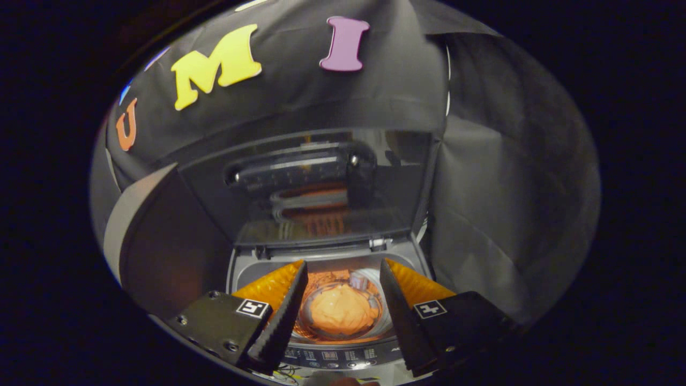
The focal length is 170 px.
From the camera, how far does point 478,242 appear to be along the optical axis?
18.22 inches

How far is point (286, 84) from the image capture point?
417mm

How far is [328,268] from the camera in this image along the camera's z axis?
315 millimetres

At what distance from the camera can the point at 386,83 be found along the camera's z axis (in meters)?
0.456

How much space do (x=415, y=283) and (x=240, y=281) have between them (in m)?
0.334

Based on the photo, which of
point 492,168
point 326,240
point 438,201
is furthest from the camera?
point 438,201

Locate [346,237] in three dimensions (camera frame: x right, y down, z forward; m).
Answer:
(-0.002, 0.086, 0.298)

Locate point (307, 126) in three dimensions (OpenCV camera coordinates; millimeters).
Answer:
(-146, -285, 564)

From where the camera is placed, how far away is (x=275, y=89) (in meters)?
0.419

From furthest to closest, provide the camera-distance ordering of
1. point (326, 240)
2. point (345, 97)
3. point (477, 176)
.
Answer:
1. point (345, 97)
2. point (477, 176)
3. point (326, 240)

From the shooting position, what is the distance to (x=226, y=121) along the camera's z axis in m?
0.437

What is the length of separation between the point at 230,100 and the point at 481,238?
40.22 inches

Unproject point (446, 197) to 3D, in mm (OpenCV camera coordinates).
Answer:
(365, 7, 564)

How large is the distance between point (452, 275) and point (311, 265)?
0.678m

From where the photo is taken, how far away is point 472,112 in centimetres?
36.0

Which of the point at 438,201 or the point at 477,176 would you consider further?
the point at 438,201

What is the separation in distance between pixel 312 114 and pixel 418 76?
0.401m

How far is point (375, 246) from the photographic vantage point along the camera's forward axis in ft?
0.986

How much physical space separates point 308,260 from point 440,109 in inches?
24.32

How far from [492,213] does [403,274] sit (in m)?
0.510

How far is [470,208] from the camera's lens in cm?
48.0

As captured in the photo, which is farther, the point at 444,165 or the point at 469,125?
the point at 444,165
